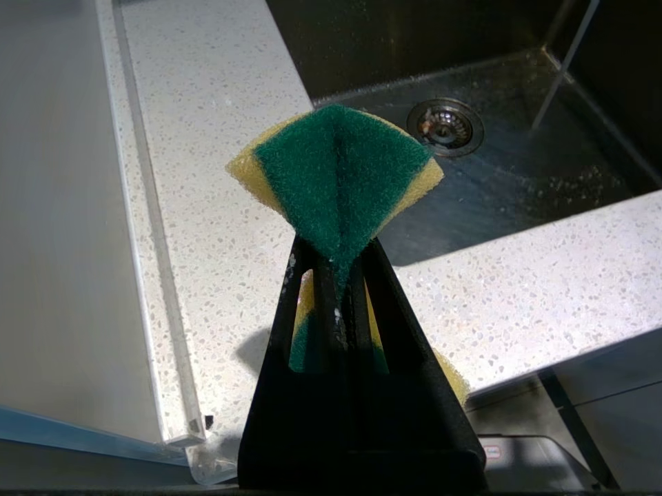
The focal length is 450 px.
| deeper of the spot at pixel (x=411, y=80) and the spot at pixel (x=615, y=317) | The spot at pixel (x=411, y=80) |
| which nearer the spot at pixel (x=101, y=34) vs the spot at pixel (x=252, y=301) | The spot at pixel (x=252, y=301) |
| the spot at pixel (x=388, y=111) observed depth | 723 mm |
| distance camera to the spot at pixel (x=132, y=322) | 260 mm |
| estimated depth of the spot at pixel (x=548, y=271) | 344 mm |
